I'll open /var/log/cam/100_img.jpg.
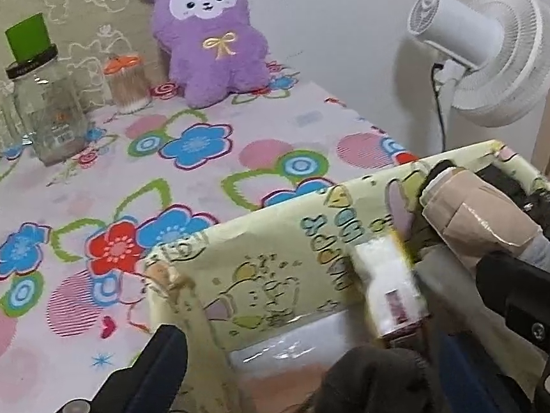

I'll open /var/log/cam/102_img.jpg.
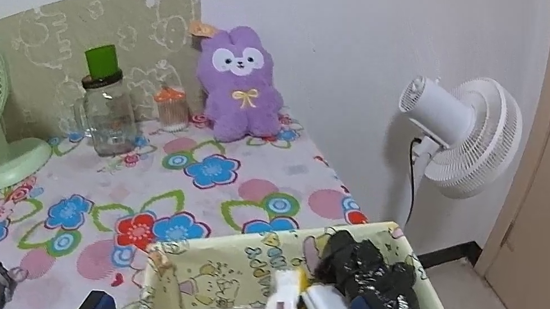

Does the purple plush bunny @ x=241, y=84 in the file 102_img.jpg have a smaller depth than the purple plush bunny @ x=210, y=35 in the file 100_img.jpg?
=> No
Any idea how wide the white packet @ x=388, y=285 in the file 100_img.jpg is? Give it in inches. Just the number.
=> 0.9
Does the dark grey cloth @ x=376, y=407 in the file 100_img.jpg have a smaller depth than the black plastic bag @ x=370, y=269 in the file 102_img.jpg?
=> Yes
